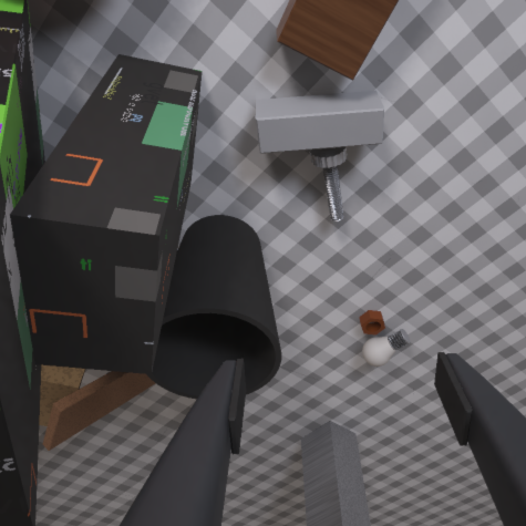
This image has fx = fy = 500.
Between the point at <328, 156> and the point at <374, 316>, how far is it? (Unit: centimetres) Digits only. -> 14
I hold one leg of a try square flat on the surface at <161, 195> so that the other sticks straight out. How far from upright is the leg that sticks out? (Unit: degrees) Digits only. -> 90
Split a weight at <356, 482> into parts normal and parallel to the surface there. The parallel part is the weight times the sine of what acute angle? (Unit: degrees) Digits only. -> 90
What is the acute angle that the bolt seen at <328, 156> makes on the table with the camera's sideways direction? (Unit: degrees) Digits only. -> 78
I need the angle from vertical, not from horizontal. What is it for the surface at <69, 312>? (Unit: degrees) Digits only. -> 90
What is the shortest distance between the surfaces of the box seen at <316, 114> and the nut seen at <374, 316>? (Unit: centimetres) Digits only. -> 14
